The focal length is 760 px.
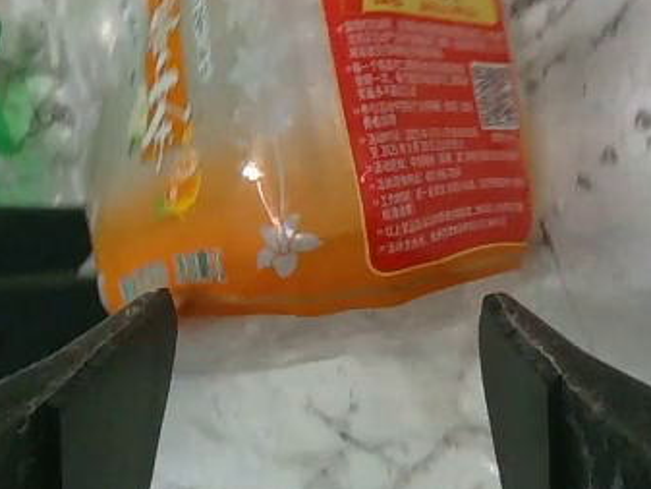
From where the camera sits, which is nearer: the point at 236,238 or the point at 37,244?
the point at 236,238

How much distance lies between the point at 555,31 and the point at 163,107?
9.0cm

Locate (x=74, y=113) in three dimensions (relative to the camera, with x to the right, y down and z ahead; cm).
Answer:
(-10.4, -5.5, 31.5)

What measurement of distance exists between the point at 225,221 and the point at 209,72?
0.030 metres

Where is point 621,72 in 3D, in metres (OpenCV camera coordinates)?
(0.065, -0.038, 0.162)

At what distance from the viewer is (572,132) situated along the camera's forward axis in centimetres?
17.0

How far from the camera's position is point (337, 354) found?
227 millimetres

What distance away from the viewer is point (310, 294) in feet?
0.445

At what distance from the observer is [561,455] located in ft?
0.299

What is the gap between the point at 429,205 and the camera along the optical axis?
13.2 centimetres

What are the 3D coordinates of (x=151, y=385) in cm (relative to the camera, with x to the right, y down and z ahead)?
(-3.1, 2.5, 13.6)

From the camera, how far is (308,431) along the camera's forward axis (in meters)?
0.239

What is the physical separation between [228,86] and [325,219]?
3.4cm

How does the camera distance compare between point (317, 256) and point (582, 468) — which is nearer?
point (582, 468)

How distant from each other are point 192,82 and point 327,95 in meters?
0.034

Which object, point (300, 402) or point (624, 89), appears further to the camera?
point (300, 402)

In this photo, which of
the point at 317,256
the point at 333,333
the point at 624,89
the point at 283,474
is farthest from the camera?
the point at 283,474

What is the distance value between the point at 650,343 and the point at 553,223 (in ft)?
0.112

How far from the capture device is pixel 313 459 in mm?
238

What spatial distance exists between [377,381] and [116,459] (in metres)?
0.111

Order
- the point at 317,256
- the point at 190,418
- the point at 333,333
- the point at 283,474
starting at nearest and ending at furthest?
the point at 317,256
the point at 333,333
the point at 283,474
the point at 190,418

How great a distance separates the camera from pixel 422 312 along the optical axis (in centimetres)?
20.4

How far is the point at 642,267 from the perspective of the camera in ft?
0.534
